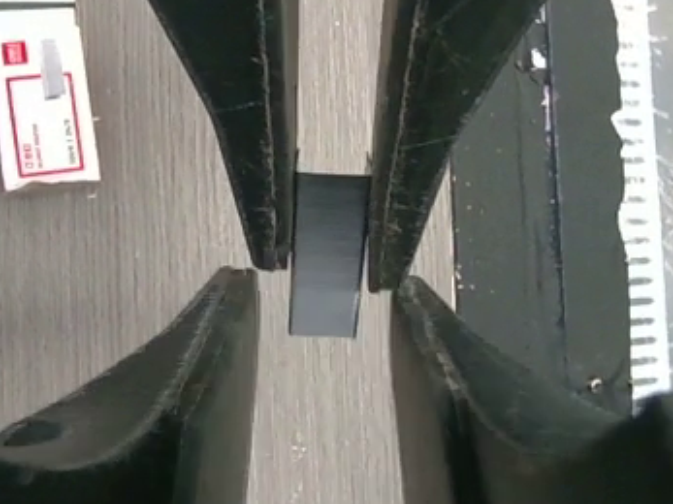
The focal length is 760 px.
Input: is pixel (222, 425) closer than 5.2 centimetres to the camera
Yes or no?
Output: No
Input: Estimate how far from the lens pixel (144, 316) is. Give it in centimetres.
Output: Estimated at 34.1 centimetres.
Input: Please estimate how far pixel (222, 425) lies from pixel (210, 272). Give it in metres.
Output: My estimate is 0.245 metres.
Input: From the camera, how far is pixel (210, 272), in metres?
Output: 0.350 metres from the camera.
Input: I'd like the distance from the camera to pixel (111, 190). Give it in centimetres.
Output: The camera is 33.7 centimetres from pixel (111, 190).
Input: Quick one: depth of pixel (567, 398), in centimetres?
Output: About 8.6 centimetres.
